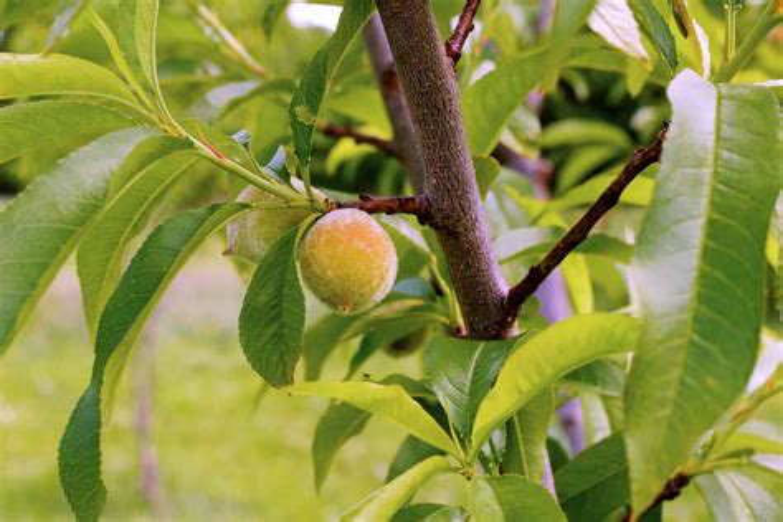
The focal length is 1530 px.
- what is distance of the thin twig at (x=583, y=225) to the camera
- 54.3 cm
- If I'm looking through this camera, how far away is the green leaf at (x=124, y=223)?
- 57.4 cm
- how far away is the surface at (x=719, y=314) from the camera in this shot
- 43.8 cm
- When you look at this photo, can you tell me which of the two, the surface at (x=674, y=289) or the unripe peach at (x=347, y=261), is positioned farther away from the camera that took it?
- the unripe peach at (x=347, y=261)
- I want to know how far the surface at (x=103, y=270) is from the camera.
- 58.7 cm
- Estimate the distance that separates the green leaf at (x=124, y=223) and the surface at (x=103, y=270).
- 2.4 cm
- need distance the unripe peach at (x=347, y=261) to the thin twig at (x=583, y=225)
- 8.9 cm
